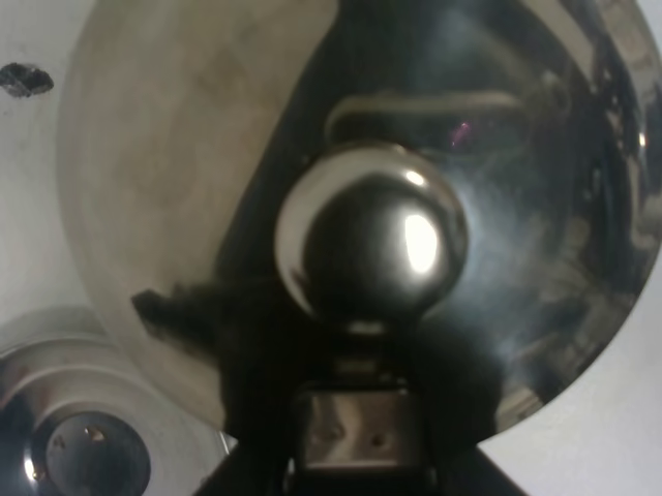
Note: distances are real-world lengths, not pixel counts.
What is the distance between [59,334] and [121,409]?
3.0 centimetres

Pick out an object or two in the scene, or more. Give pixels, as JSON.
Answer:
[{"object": "teapot", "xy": [495, 156]}]

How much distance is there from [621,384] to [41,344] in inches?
6.91

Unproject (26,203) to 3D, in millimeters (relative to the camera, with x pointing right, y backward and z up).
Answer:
(-93, -194, 13)

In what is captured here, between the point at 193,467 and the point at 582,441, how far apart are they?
119 mm

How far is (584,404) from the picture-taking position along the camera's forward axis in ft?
0.615

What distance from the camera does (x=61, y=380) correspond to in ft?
0.649

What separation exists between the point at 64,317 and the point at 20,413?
1.34 inches

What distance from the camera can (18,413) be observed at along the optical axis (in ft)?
0.656

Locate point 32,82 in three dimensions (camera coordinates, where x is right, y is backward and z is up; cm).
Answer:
(-8.7, -18.7, 4.8)

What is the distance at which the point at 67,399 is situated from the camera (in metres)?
0.198

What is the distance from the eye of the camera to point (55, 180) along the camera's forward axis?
188mm

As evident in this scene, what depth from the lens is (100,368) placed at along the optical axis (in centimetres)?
19.6

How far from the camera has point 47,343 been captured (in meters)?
0.198

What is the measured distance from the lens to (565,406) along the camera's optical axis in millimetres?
188
